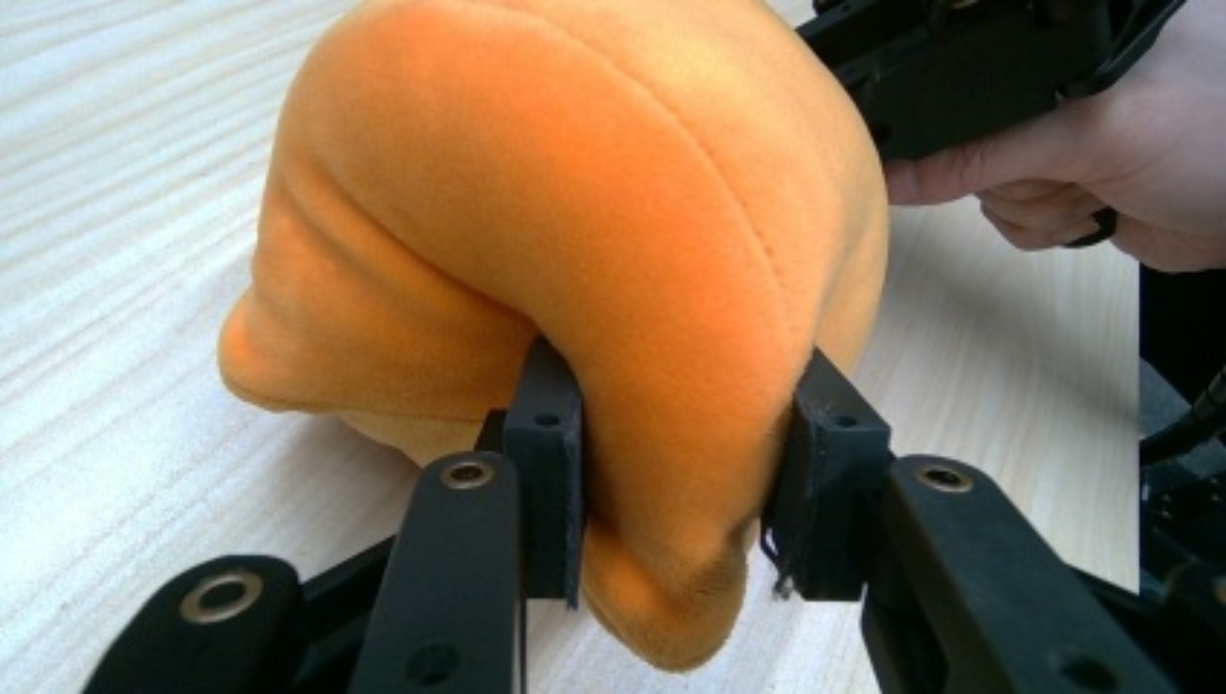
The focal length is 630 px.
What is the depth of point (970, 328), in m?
0.247
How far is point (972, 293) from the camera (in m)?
0.261
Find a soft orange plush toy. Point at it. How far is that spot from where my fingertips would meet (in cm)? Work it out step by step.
Where the fingertips would meet: pixel (666, 388), depth ≈ 11.4 cm
Soft orange plush toy: pixel (576, 169), depth ≈ 6.9 cm
Forward = object depth - fingertip depth = 6.9 - 11.4 = -4.5 cm
Right of the fingertips ≈ -1.4 cm
Down from the fingertips ≈ -2.7 cm
Straight-line distance = √(forward² + right² + down²) = √((-4.5)² + (-1.4)² + (-2.7)²) = 5.4 cm
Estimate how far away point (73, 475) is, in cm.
12.9
